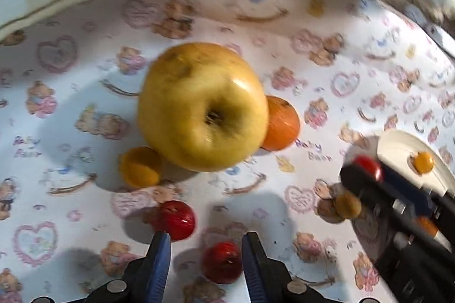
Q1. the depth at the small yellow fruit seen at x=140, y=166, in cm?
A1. 16.3 cm

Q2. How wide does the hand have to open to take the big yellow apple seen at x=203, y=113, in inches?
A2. 3.1 in

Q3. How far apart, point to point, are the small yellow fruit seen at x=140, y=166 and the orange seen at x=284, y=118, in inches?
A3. 4.6 in

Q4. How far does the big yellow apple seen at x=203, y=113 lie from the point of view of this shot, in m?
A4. 0.142 m

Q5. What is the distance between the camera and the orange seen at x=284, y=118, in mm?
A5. 196 mm

